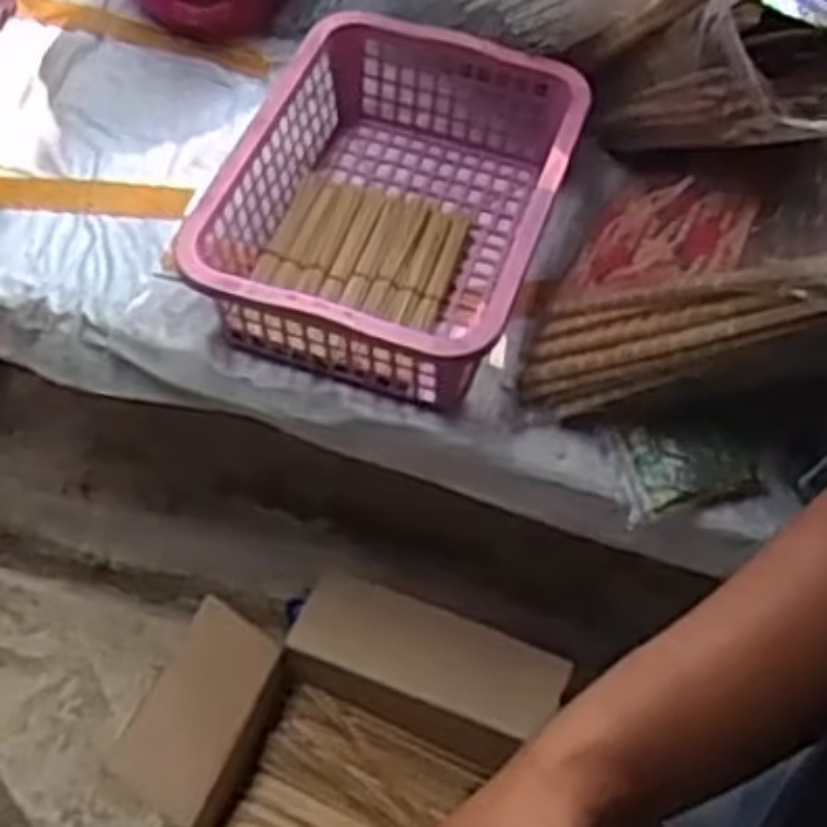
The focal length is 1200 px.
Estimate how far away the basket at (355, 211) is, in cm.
119.8
